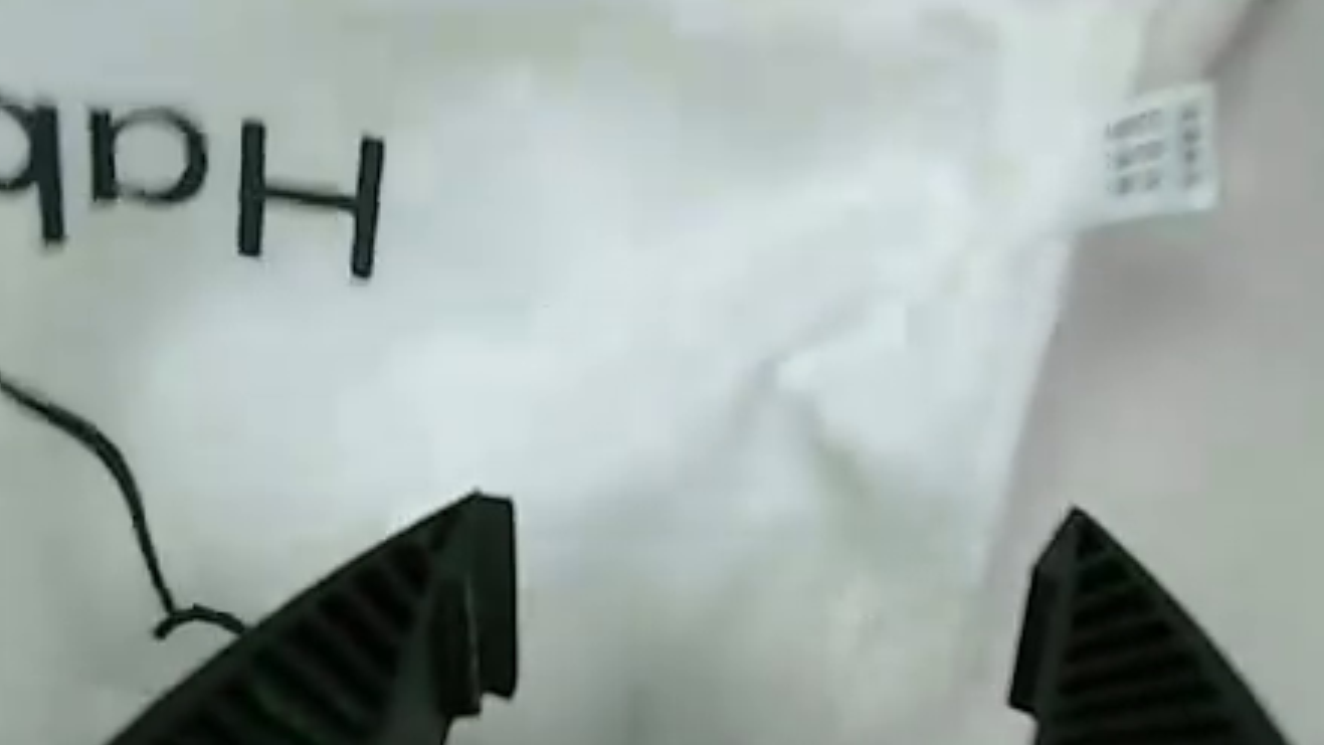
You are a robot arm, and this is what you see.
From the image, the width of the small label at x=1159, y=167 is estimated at 1.5 centimetres.
